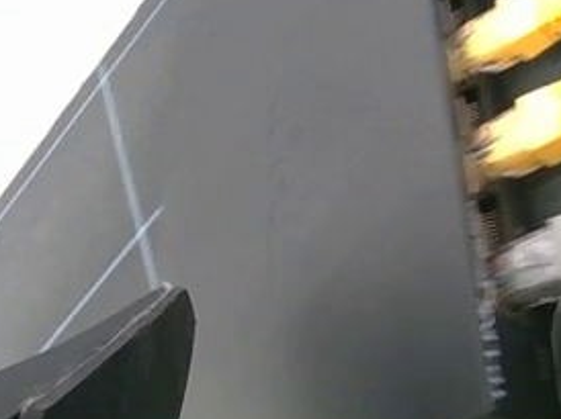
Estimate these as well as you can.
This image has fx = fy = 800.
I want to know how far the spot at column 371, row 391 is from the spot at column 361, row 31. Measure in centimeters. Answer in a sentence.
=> Measured in 3D, the distance from the spot at column 371, row 391 to the spot at column 361, row 31 is 8.9 cm.
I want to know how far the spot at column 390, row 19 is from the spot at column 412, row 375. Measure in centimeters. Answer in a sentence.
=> Measured in 3D, the distance from the spot at column 390, row 19 to the spot at column 412, row 375 is 8.7 cm.
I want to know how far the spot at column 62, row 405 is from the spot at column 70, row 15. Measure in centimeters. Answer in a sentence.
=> Measured in 3D, the distance from the spot at column 62, row 405 to the spot at column 70, row 15 is 33.9 cm.
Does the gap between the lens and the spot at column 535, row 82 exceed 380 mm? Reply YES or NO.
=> NO.
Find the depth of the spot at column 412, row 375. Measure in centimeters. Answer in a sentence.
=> The spot at column 412, row 375 sits 14.5 cm from the camera.
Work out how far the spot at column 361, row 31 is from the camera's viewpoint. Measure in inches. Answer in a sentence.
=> In camera coordinates, the spot at column 361, row 31 has a depth of 7.7 in.
